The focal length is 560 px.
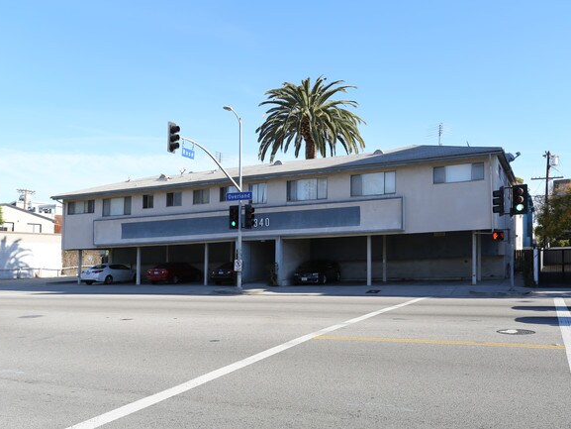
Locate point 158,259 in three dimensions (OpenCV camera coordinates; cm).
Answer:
(-964, 339, 4270)

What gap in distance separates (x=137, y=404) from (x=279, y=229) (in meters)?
25.4

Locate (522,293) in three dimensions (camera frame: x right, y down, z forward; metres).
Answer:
(9.52, 3.19, 22.85)

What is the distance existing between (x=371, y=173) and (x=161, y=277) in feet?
49.8

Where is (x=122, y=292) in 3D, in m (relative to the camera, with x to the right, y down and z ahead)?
(-8.41, 4.03, 28.86)

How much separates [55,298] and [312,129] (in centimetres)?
2259

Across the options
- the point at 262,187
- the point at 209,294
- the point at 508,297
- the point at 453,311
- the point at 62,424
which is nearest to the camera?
the point at 62,424

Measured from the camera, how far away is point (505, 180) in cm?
3419

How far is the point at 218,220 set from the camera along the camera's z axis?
34118 millimetres

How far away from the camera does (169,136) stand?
75.4ft

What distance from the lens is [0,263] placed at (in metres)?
51.7

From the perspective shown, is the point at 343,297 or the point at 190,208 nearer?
the point at 343,297

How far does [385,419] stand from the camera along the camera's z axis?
5.97 metres

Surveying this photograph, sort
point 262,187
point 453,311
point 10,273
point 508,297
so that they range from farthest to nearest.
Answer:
point 10,273 > point 262,187 > point 508,297 > point 453,311

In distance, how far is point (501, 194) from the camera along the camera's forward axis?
22994mm

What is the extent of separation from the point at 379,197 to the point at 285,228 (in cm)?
561

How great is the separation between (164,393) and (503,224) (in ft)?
92.6

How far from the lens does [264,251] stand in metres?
36.3

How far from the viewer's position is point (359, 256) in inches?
1414

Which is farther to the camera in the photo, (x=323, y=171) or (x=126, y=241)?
(x=126, y=241)

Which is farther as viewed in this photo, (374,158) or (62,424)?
(374,158)

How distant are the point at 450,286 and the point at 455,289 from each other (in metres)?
1.88

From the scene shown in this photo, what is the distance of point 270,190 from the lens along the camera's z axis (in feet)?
110
